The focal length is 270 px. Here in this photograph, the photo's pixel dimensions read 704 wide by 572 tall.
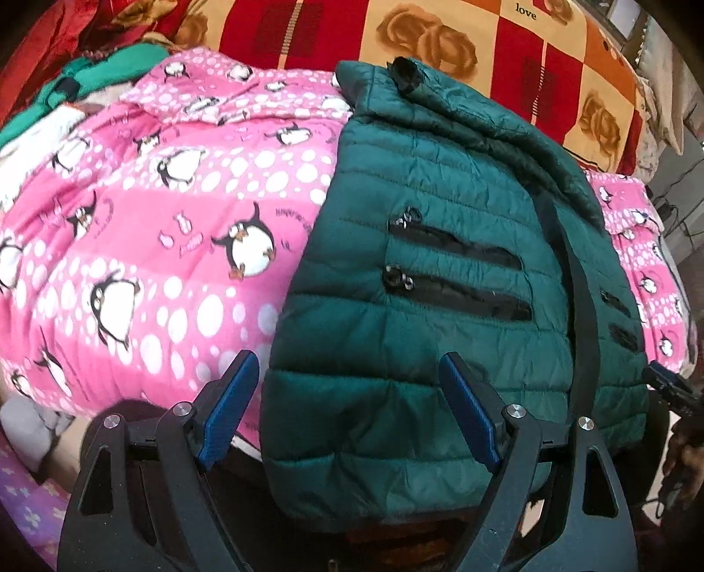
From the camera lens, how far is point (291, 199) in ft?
0.62

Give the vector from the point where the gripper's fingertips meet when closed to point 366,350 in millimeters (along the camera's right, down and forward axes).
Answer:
(9, -4, 4)

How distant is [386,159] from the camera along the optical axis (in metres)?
0.20

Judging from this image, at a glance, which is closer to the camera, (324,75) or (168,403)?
(168,403)

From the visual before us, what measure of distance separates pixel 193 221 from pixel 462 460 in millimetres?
242

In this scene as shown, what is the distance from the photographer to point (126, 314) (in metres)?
0.14

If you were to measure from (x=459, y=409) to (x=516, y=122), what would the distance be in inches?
12.90

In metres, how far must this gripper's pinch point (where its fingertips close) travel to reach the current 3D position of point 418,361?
0.04

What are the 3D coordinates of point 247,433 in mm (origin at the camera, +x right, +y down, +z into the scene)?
(-58, 83, 133)

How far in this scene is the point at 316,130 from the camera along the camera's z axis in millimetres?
243

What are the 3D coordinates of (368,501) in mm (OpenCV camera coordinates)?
(11, 116, 114)

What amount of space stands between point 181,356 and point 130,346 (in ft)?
0.14

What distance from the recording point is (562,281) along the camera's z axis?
0.609 ft

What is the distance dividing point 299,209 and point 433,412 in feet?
0.51

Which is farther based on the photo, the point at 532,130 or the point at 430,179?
the point at 532,130

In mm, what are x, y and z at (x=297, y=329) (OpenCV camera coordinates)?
(-26, 20, 132)

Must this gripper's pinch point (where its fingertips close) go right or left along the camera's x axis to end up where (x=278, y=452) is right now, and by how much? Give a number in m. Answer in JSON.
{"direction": "left", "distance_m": 0.034}

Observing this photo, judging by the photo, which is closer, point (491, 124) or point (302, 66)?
point (491, 124)

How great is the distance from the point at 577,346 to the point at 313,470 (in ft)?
0.67

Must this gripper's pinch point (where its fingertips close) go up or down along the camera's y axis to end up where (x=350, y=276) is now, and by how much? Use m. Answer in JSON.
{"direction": "up", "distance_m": 0.041}

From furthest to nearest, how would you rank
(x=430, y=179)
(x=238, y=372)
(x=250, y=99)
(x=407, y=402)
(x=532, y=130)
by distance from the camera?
(x=250, y=99) > (x=532, y=130) > (x=430, y=179) > (x=407, y=402) > (x=238, y=372)

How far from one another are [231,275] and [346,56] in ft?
1.50

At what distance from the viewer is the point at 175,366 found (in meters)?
0.14

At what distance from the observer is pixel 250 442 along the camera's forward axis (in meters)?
0.13

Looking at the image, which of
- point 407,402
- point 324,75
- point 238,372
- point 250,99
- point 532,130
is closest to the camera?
point 238,372

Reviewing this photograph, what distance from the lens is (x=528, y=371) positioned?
0.14 meters

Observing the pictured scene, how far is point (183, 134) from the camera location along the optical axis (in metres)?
0.24
